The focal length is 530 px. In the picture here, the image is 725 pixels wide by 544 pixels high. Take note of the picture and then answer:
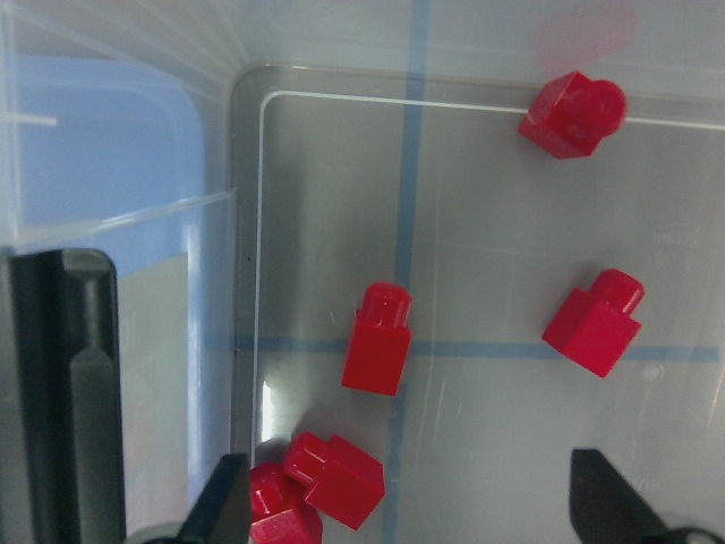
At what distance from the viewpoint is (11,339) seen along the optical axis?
5.43 inches

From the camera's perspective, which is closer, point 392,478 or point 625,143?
point 625,143

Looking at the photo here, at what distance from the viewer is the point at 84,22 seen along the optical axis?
16.8cm

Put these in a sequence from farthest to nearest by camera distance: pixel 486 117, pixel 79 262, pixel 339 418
1. pixel 339 418
2. pixel 486 117
3. pixel 79 262

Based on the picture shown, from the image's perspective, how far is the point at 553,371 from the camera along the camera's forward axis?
0.342 meters

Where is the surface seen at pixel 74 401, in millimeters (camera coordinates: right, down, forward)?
(-87, 38, 154)

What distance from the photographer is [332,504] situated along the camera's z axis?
1.047ft

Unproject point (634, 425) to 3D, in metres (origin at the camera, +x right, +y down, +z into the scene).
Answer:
(0.177, 0.104, 0.356)

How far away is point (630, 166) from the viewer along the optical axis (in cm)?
31.1

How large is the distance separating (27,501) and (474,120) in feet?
0.865

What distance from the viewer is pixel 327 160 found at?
0.302m

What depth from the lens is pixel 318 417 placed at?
34.2 cm

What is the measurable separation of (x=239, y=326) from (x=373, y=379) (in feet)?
0.290

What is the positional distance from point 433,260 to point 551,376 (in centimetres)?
11.1

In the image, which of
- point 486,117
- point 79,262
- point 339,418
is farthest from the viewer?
point 339,418

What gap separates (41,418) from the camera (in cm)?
14.6

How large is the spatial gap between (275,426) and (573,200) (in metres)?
0.233

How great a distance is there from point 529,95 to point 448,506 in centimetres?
27.1

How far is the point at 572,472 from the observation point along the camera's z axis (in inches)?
5.53

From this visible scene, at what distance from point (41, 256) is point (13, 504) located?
2.74 inches

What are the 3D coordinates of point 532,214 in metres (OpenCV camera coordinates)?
(0.096, -0.034, 0.315)

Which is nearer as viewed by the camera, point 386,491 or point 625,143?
point 625,143
